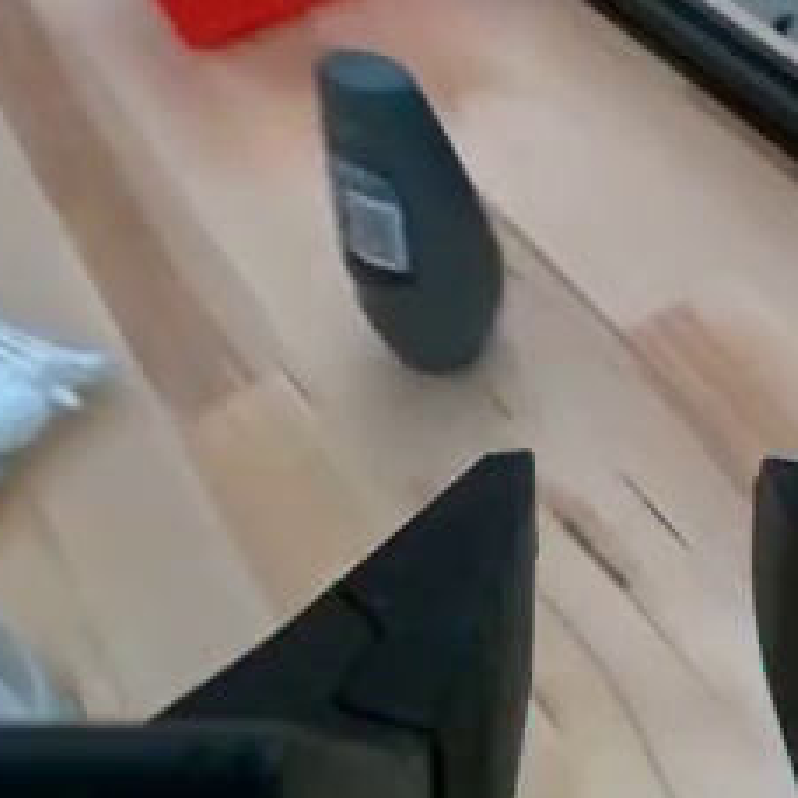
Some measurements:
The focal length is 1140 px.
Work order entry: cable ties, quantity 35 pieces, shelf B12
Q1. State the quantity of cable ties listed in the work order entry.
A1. 35 pieces

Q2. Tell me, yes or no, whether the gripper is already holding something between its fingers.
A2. No, the gap is empty.

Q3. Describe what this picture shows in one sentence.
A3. A dark grey bottle with a pale label stands on a light wooden surface in front of two black gripper fingers, with part of a red object at the top and some whitish, plastic-looking items at the left edge.

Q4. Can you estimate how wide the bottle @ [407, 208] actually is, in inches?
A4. 1.5 inches

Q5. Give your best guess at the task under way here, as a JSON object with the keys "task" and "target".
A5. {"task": "possibly reaching to grasp an object", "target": "dark grey bottle"}

